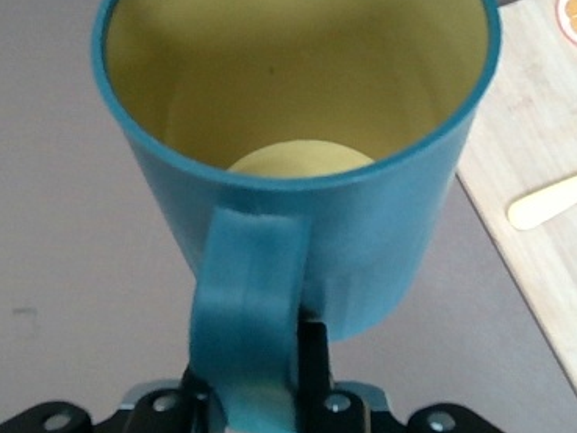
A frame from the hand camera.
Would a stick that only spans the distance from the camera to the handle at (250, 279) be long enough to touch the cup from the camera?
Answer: no
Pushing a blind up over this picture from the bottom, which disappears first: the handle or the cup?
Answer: the handle
